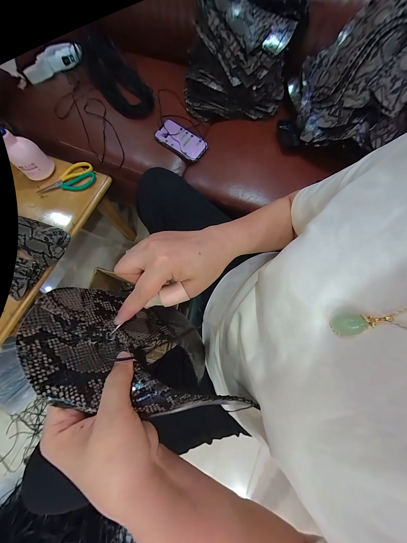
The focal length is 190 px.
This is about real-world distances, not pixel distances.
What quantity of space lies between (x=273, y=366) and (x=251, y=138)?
694 mm

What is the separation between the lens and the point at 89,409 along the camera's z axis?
0.152 meters

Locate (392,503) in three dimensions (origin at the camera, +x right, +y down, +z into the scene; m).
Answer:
(0.100, 0.122, 0.099)

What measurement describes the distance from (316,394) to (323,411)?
0.034 ft

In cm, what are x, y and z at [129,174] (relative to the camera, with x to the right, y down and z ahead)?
(-24.0, -31.4, 61.2)

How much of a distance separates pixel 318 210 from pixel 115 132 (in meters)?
0.679

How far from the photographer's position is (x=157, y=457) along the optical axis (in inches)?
6.33

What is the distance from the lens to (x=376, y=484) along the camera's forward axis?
0.105m

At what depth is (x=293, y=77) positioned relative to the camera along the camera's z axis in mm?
593

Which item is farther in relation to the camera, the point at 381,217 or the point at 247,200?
the point at 247,200

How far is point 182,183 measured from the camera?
1.612 ft

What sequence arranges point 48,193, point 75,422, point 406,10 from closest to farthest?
point 75,422 → point 406,10 → point 48,193

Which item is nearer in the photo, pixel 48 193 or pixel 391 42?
pixel 391 42

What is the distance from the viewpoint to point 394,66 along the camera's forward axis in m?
0.383

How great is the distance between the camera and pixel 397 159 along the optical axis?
0.166 meters

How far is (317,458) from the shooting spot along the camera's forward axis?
0.126 meters

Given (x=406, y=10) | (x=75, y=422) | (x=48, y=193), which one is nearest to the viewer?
(x=75, y=422)

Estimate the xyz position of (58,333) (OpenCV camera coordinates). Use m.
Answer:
(-0.122, 0.052, 0.158)

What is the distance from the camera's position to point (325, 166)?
52.1 centimetres

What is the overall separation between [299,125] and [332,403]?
69.1cm

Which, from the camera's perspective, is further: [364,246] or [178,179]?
[178,179]

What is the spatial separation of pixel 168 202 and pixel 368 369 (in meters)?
0.494

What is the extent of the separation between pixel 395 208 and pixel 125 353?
0.267 meters
